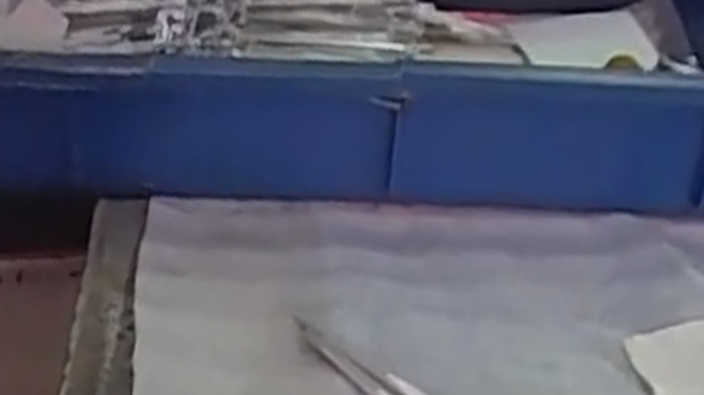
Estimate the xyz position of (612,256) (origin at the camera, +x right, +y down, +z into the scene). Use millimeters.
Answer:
(117, 27, 517)

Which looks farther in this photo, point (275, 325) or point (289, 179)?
point (289, 179)

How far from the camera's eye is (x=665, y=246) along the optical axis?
0.517 m

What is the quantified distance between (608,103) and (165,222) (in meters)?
0.207

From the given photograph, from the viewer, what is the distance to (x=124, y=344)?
444 mm

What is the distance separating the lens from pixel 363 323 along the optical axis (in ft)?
1.518

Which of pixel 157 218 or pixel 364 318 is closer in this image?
pixel 364 318

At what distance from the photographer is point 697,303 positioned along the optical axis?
0.471 m

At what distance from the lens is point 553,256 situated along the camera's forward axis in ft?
1.701

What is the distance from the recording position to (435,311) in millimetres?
477

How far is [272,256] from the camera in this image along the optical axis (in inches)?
19.83

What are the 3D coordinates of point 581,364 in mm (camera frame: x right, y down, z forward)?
(89, 65, 445)

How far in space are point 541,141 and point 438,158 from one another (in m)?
0.048

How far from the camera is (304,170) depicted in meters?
0.531

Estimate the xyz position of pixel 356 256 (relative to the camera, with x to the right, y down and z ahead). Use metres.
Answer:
(0.002, 0.026, 0.503)

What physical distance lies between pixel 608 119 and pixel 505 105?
1.82 inches

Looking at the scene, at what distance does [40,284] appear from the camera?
76.7 centimetres

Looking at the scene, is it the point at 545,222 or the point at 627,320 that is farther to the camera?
the point at 545,222

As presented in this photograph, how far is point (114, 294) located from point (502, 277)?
16.8cm

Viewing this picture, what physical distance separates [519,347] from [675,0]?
1.161 feet

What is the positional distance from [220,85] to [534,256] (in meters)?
0.161
